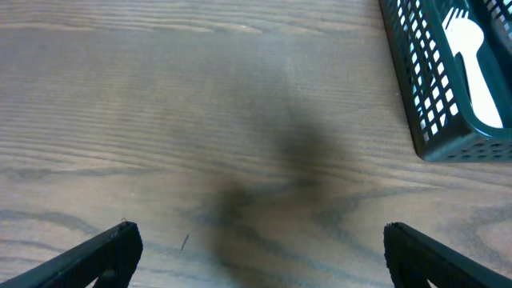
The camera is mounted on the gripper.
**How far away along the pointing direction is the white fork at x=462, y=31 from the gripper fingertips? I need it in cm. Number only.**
24.5

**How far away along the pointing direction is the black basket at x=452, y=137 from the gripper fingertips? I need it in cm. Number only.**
10.2

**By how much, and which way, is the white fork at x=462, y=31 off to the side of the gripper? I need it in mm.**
right 229

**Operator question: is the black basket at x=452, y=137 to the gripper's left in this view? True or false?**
False.

